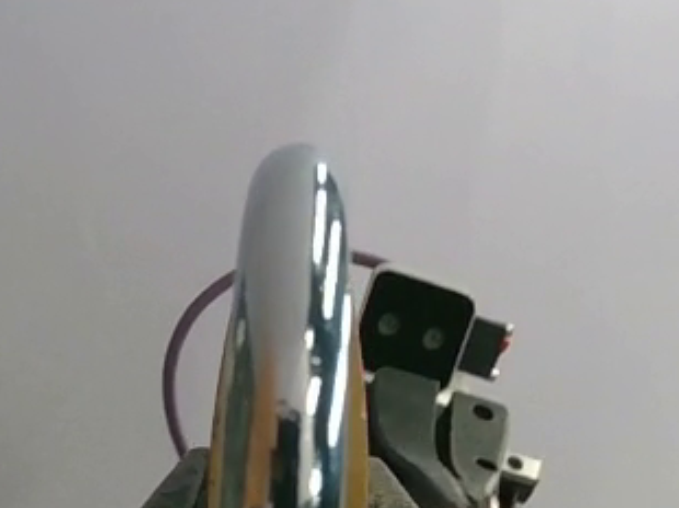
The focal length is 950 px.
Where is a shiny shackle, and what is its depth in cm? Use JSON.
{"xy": [288, 460], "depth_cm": 10.0}
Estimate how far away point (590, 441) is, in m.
0.83
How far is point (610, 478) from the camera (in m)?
0.84
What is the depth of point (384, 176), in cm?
76.0
